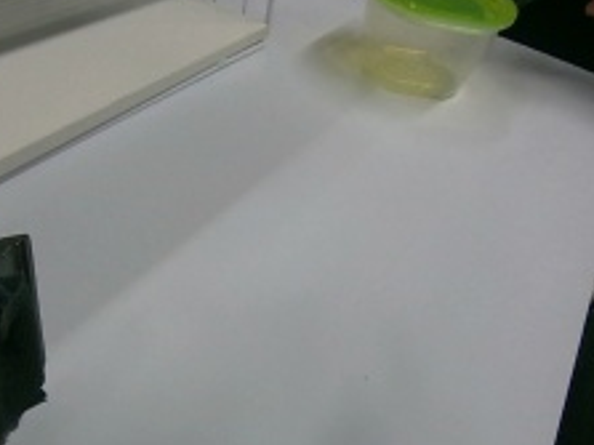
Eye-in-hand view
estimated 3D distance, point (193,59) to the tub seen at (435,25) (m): 0.149
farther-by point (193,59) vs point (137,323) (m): 0.140
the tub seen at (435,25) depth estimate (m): 0.358
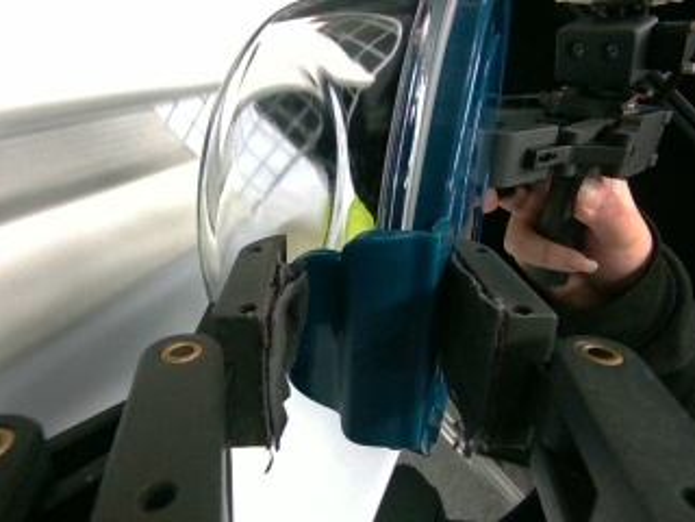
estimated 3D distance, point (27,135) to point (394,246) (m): 0.362
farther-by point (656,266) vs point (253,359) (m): 0.223
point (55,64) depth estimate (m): 0.409
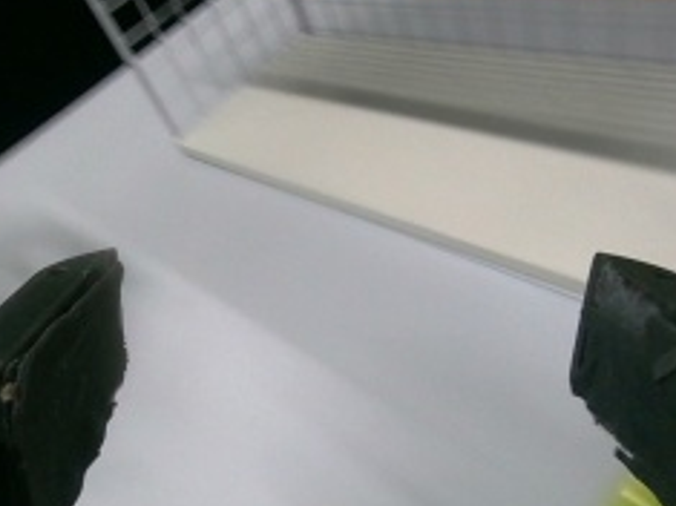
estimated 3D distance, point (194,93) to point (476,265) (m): 0.348
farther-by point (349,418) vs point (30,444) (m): 0.213
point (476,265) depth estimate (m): 0.314
